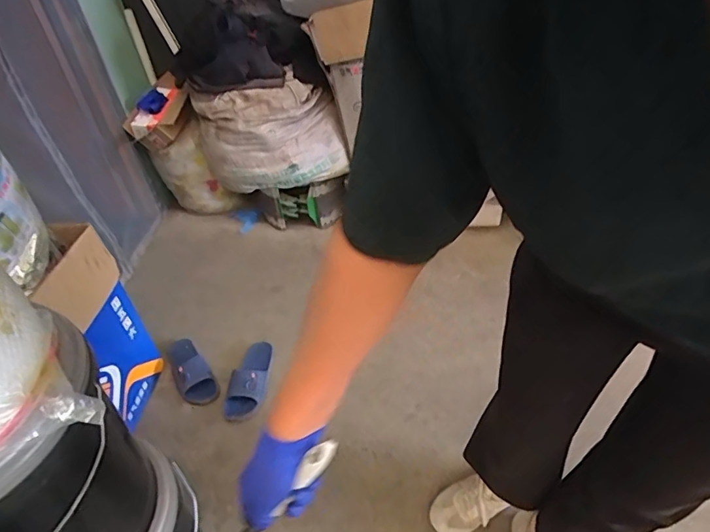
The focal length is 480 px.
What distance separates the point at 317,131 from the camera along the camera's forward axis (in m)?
1.624

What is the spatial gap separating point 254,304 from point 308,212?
41.3 cm

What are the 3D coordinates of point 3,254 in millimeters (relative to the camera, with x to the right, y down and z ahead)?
(-648, -21, 886)

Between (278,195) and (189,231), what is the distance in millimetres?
446

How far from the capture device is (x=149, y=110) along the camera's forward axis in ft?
5.401

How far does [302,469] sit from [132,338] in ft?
3.166

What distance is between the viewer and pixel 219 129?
1571 millimetres

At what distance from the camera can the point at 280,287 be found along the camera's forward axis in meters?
1.690

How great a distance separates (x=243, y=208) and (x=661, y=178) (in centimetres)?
180.3

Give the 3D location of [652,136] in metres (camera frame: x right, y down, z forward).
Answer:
(0.126, -0.055, 0.203)

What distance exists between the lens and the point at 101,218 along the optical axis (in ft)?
5.244

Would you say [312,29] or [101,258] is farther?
[312,29]

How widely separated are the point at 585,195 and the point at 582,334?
424 mm

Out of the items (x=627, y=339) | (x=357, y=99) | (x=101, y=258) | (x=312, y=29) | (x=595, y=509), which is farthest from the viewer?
(x=357, y=99)

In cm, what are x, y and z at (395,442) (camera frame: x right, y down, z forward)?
(10.5, 45.8, 125.0)

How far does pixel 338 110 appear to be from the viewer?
1.663 meters

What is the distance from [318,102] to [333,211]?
408 millimetres

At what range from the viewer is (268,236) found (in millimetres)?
1852

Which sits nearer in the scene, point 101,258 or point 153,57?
point 101,258

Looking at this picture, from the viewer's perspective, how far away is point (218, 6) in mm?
1434

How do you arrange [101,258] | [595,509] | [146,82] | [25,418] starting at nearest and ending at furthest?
[25,418] < [595,509] < [101,258] < [146,82]

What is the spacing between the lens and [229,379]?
4.454ft
